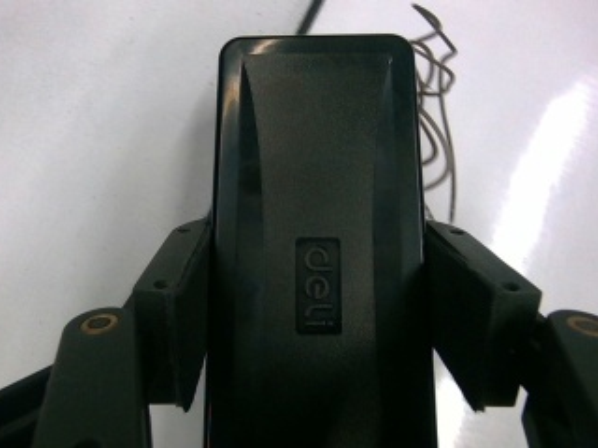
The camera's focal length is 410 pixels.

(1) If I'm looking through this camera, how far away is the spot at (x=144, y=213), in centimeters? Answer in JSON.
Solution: {"value_cm": 12.8}
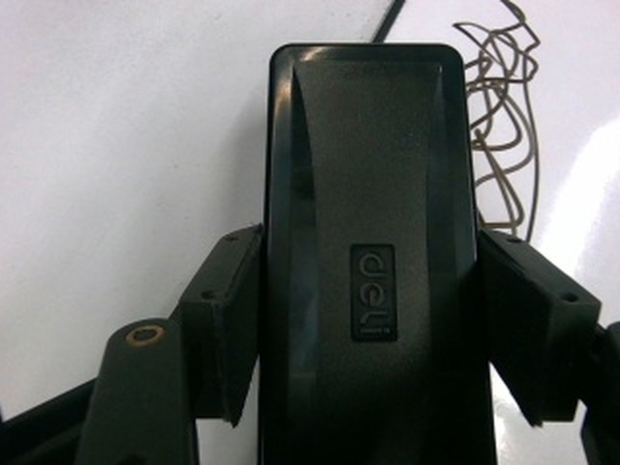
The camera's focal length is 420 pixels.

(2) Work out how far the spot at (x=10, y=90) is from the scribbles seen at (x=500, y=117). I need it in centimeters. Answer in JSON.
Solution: {"value_cm": 16.2}
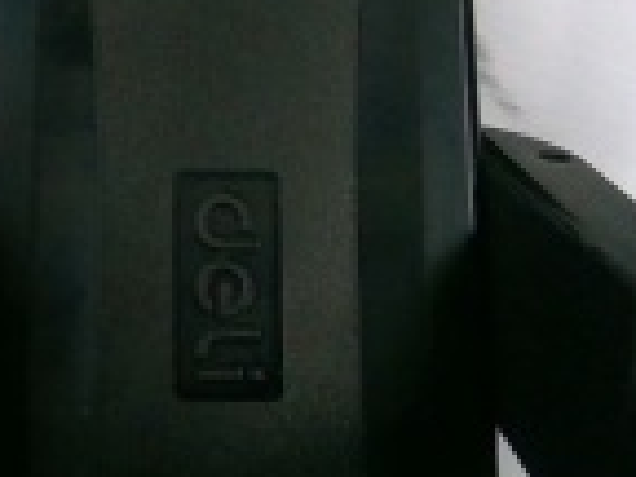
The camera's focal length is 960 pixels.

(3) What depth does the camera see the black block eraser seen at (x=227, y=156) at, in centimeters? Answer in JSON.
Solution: {"value_cm": 8.1}
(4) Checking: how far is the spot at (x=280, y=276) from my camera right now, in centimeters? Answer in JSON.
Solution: {"value_cm": 8.1}
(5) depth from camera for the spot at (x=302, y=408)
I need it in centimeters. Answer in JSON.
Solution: {"value_cm": 8.1}
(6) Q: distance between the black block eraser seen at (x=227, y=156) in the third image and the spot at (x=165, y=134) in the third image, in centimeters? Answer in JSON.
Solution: {"value_cm": 0.6}
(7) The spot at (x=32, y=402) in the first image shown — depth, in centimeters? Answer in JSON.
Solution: {"value_cm": 5.9}
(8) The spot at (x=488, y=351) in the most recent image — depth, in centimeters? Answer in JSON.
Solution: {"value_cm": 8.6}
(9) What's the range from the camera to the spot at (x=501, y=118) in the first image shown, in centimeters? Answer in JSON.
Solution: {"value_cm": 12.8}
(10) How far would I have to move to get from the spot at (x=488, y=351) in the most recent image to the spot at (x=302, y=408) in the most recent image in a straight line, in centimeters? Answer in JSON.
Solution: {"value_cm": 1.7}
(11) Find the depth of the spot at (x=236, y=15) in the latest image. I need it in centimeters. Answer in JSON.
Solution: {"value_cm": 8.2}
